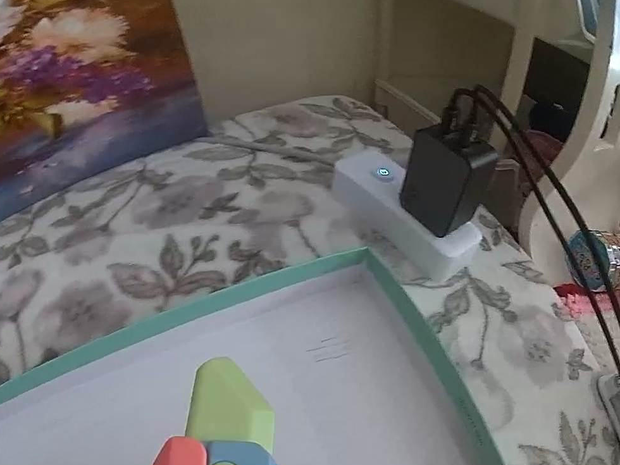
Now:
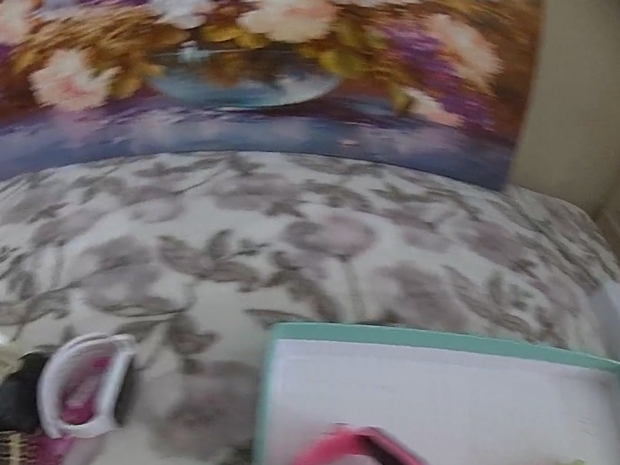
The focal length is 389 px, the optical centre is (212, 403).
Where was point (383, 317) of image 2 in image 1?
[43, 359]
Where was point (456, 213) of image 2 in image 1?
[137, 195]
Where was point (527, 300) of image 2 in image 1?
[215, 245]
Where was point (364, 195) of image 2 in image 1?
[43, 235]
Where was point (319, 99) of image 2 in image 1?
out of view
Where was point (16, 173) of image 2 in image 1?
out of view
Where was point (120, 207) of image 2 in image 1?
out of view
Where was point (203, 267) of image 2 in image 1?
out of view
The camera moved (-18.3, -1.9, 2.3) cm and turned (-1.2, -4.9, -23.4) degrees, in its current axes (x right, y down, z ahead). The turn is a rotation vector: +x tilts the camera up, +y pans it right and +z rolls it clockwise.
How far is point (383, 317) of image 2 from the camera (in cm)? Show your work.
In image 1: (43, 359)
Lens distortion: too large to triangulate
Depth ≈ 23.0 cm
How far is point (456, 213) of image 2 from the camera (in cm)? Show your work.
In image 1: (137, 195)
Lens distortion: too large to triangulate
Depth ≈ 27.0 cm
